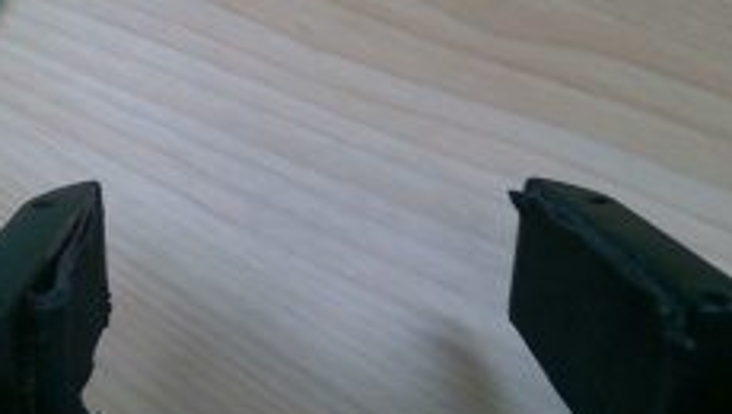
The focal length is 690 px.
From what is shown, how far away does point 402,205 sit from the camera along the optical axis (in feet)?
0.444

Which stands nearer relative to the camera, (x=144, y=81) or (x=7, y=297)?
(x=7, y=297)

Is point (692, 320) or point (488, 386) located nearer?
point (692, 320)

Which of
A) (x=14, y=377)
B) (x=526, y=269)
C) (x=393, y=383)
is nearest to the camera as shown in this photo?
(x=14, y=377)

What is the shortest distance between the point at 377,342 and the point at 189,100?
0.062m

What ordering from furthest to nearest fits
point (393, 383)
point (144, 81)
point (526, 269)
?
point (144, 81)
point (393, 383)
point (526, 269)

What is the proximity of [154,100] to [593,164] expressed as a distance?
0.293ft

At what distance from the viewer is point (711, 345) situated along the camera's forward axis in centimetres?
7.0

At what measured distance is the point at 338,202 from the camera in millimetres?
134

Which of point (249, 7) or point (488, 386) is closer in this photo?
point (488, 386)

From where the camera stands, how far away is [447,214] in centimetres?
13.6

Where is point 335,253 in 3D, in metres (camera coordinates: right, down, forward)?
(-0.006, 0.008, 0.129)

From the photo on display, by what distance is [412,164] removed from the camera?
0.459ft

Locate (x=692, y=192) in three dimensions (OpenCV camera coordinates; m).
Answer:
(0.061, -0.003, 0.144)

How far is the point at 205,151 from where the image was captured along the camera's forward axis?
0.445 ft

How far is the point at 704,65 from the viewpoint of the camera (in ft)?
0.522

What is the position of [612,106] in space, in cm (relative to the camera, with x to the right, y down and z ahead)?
(5.0, -2.1, 15.2)

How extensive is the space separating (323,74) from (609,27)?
0.065m

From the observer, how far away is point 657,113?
15.2 centimetres

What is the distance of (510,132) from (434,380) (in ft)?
0.176

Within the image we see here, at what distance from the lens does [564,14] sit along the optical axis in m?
0.162

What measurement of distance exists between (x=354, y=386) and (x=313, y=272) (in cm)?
2.1
